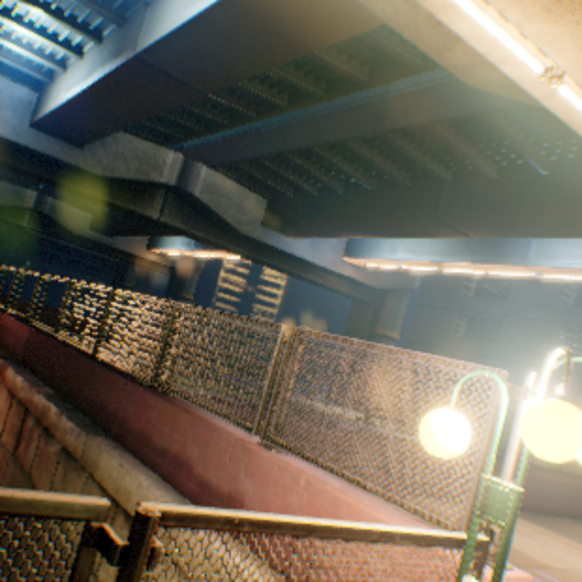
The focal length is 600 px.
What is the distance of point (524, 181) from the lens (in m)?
18.3

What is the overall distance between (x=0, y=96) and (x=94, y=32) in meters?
7.20

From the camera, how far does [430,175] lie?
69.7 feet

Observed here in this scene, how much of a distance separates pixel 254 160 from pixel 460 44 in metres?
16.2

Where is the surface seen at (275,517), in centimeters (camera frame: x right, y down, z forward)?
(-9, 105, 276)

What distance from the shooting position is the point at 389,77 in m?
15.1

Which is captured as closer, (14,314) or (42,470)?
(42,470)

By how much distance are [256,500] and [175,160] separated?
2218 centimetres

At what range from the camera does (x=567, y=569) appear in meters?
9.07

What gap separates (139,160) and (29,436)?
16.5 m

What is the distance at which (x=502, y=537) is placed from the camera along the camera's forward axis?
3.11m

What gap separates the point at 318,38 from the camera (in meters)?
11.2

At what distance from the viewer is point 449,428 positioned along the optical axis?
3.44 metres

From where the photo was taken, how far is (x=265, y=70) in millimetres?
13003

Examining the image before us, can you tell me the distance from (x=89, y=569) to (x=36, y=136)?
23.2 metres

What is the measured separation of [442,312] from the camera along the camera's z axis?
46.0m

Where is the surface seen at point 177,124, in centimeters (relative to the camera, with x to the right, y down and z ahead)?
(-461, -659, 2369)

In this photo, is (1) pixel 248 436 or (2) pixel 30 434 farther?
(2) pixel 30 434

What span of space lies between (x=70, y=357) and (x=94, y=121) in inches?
454

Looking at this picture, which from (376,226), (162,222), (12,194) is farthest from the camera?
(12,194)

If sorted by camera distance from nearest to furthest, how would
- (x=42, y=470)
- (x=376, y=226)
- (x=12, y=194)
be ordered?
(x=42, y=470)
(x=376, y=226)
(x=12, y=194)

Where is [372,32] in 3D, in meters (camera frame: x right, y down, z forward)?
(1.72, -5.64, 13.42)

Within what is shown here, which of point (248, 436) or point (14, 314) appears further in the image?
point (14, 314)
